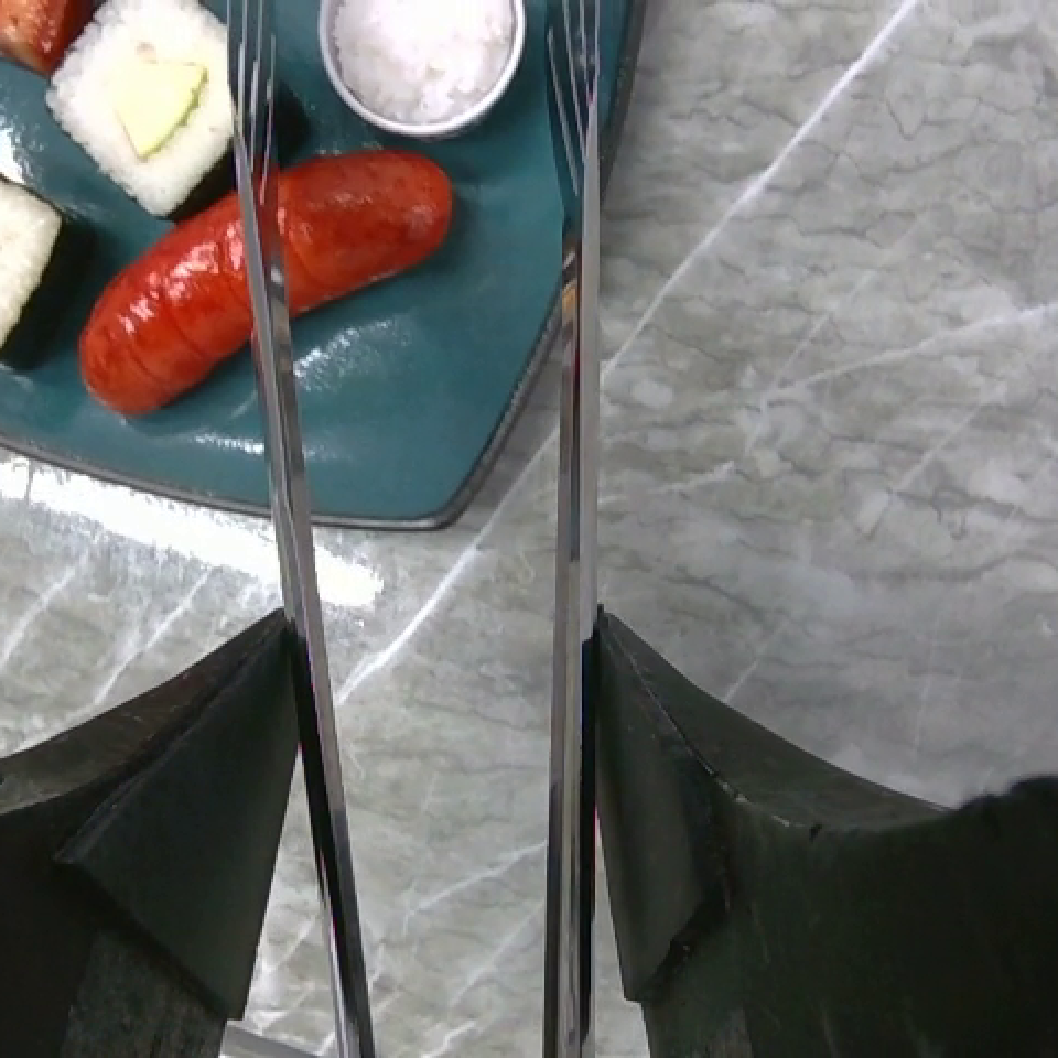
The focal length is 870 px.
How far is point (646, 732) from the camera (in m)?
0.092
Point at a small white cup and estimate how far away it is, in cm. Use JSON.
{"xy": [424, 49], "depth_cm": 18.6}
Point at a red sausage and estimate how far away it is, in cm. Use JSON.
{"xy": [192, 309], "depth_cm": 18.7}
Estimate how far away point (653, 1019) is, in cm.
9.0
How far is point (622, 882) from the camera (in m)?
0.107
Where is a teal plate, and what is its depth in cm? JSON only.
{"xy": [391, 419], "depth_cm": 20.3}
